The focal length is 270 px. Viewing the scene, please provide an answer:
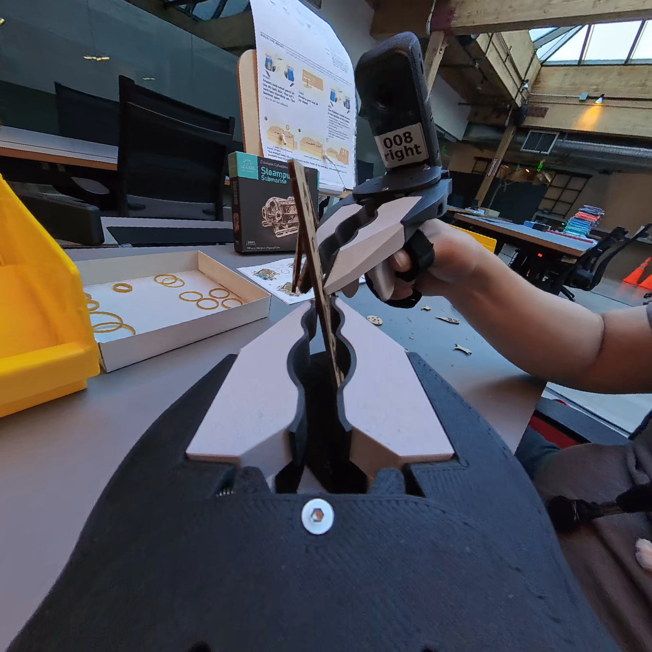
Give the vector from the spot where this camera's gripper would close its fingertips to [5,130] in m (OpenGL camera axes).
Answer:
(-1.619, 0.974, -1.231)

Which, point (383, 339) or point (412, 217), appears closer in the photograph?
point (383, 339)

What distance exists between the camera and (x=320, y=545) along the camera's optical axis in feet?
0.15

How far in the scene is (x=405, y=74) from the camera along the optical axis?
0.597 ft

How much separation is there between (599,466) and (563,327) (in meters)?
0.15

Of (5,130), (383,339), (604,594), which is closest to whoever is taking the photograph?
(383,339)

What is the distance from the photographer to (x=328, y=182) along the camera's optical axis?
0.69 meters

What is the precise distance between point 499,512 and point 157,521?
67 millimetres

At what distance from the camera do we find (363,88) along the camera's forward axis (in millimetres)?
198

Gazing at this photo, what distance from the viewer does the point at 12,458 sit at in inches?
6.60

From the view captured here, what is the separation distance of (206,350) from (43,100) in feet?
13.38

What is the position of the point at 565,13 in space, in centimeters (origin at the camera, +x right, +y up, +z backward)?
(266.7, 348.9, -305.0)

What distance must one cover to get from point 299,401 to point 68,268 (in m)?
0.19

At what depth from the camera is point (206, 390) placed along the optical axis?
3.21 inches

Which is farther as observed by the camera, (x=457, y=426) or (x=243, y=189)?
(x=243, y=189)

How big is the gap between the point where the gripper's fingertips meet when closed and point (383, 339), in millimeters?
58

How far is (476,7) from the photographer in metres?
3.54

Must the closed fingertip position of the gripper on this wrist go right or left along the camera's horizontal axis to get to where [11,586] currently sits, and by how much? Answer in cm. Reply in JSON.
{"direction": "left", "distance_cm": 14.4}

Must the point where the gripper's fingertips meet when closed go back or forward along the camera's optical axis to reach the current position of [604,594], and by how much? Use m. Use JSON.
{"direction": "forward", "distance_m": 0.055}

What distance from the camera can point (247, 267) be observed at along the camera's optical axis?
49.7 cm

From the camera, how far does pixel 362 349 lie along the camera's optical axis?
3.84 inches

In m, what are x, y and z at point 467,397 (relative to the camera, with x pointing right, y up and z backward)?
(0.165, -0.084, -0.318)

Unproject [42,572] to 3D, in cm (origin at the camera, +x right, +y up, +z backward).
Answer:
(-13.6, -11.8, -13.1)

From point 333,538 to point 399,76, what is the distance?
25.0 centimetres

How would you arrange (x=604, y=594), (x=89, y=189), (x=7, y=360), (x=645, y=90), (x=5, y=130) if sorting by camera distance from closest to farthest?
(x=7, y=360)
(x=604, y=594)
(x=89, y=189)
(x=5, y=130)
(x=645, y=90)

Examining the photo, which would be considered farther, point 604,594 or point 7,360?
point 604,594

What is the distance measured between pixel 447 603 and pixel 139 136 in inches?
55.68
